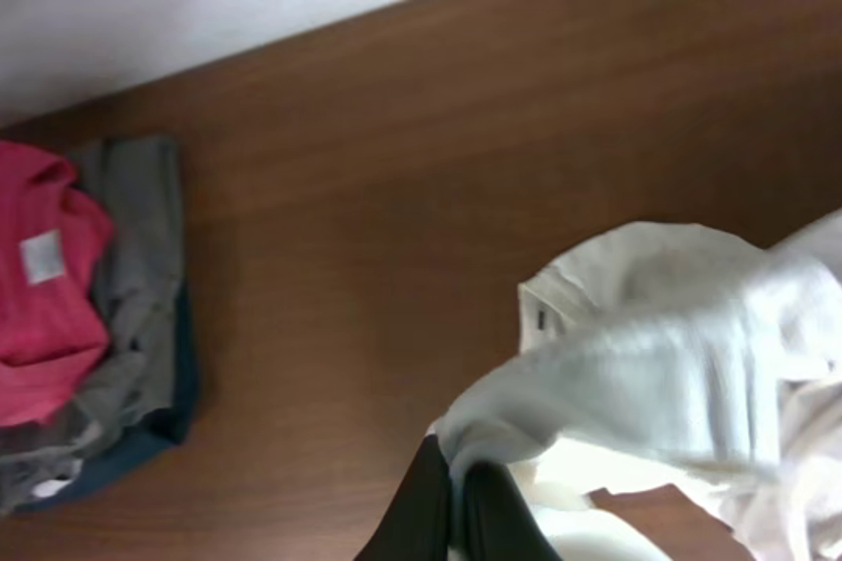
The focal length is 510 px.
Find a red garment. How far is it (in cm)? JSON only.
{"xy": [38, 228], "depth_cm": 37.3}
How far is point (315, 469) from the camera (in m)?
0.41
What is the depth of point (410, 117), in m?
0.42
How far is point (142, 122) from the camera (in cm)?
48.1
